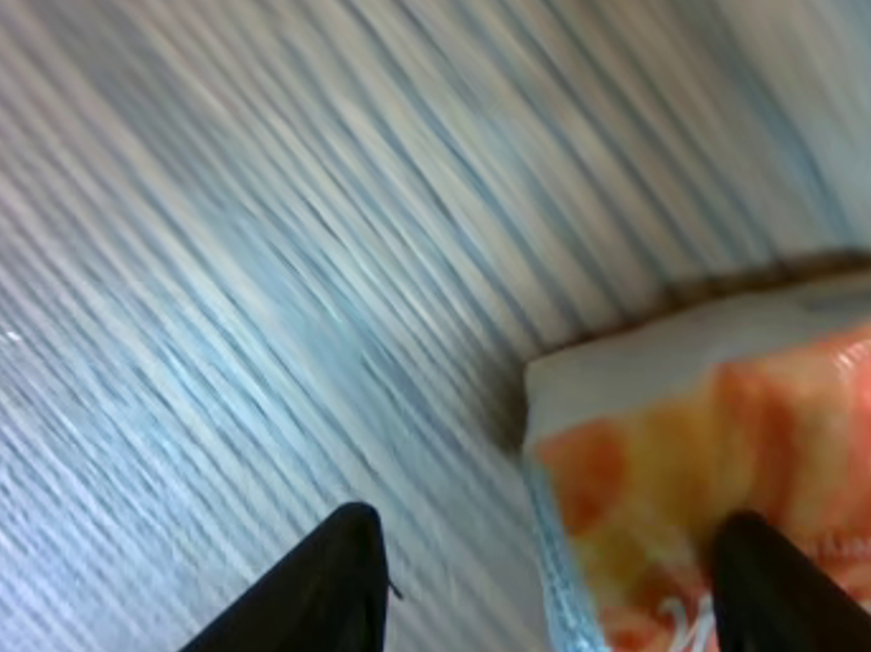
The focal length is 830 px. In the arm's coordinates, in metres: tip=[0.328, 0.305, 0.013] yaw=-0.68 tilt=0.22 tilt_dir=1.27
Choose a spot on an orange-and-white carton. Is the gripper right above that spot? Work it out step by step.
Orange-and-white carton: at (793, 480)
Going straight down, the gripper lands at: (554, 549)
Offset right in the picture ≈ 0.027 m
Offset up in the picture ≈ 0.010 m
Picture right, in the arm's axes = (cos(yaw), sin(yaw)) = (cos(-0.68), sin(-0.68)) = (0.778, -0.629)
Picture up, in the arm's axes = (-sin(yaw), cos(yaw)) = (0.629, 0.778)
Move = offset right * picture right + offset up * picture up = 0.027 * (0.778, -0.629) + 0.010 * (0.629, 0.778) = (0.027, -0.009) m
Goal = tip + move = (0.328, 0.305) + (0.027, -0.009) = (0.355, 0.296) m
Length of the move = sqrt(0.027^2 + (-0.009)^2) = 0.028 m
Lined up (within 0.02 m)? 0.028 >= 0.02, so no
